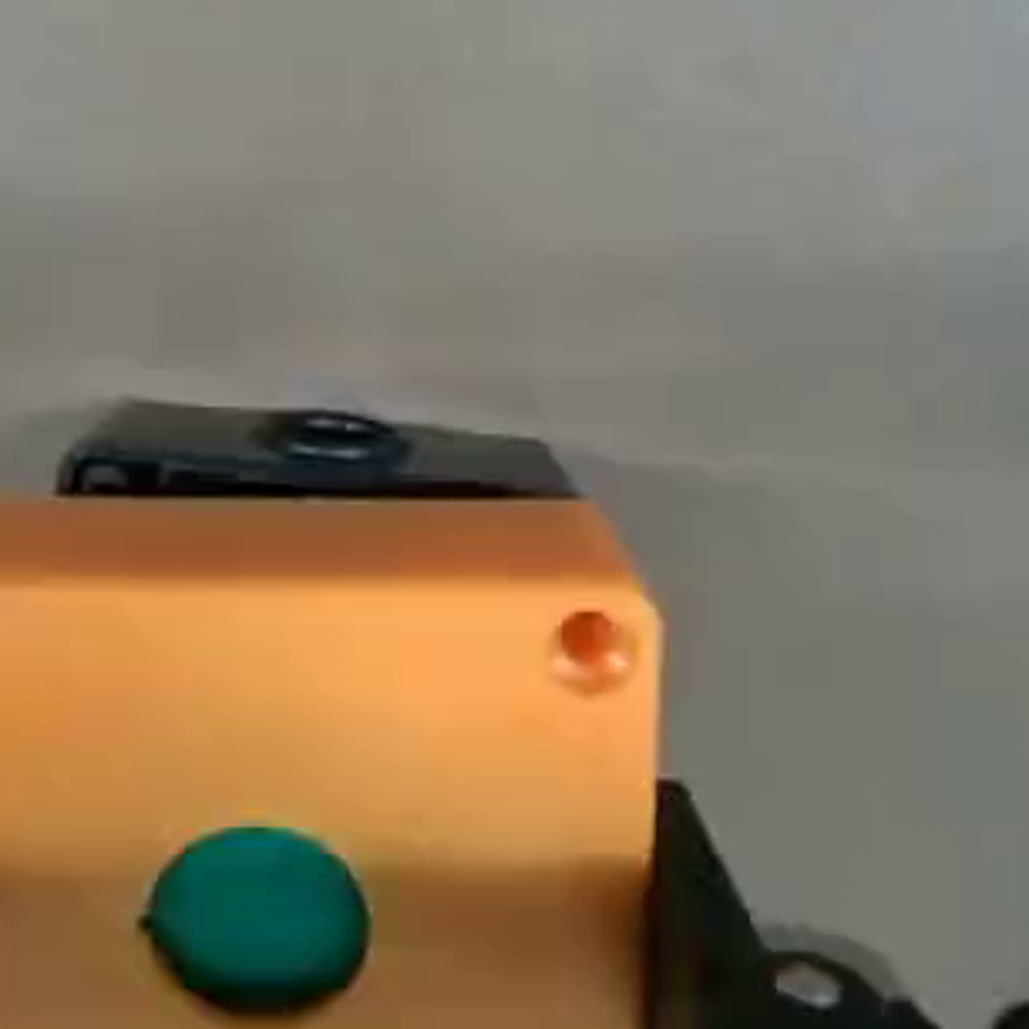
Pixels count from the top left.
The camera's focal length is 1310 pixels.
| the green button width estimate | 0.02 m |
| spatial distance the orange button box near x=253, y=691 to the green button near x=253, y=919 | 0.02 m |
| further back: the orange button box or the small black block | The small black block |
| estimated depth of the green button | 0.12 m |
